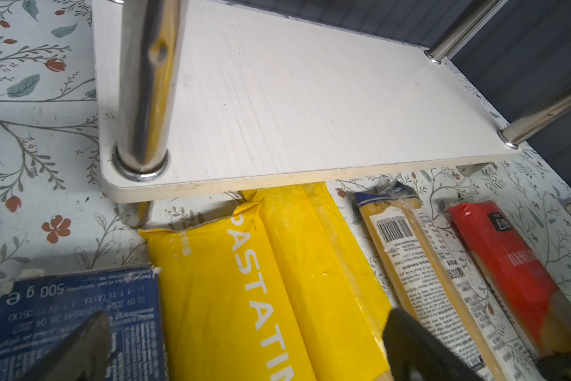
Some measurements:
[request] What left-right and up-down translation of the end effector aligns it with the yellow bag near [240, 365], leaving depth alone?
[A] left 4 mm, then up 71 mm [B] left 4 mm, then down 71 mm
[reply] [B]
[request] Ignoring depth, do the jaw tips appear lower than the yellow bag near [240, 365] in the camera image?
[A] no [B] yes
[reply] [A]
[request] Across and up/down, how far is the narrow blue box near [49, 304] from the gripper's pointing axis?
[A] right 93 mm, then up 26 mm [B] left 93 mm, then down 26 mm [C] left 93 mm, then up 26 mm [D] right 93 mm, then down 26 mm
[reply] [B]
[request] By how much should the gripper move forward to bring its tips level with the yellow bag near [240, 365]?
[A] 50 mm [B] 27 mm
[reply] [B]
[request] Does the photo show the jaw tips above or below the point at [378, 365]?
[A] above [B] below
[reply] [A]
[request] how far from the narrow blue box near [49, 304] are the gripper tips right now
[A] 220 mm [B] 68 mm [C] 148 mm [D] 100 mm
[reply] [D]
